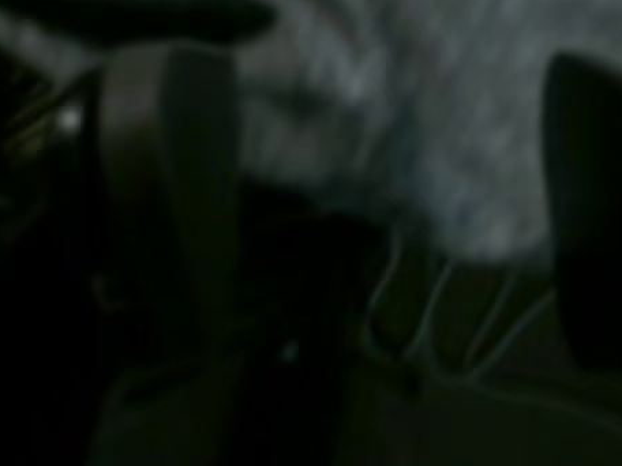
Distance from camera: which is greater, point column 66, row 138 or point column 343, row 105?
Point column 343, row 105
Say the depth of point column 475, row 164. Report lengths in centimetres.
Roughly 15.1 cm
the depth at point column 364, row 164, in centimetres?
Roughly 15.5 cm
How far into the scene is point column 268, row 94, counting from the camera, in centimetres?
Roughly 15.4 cm
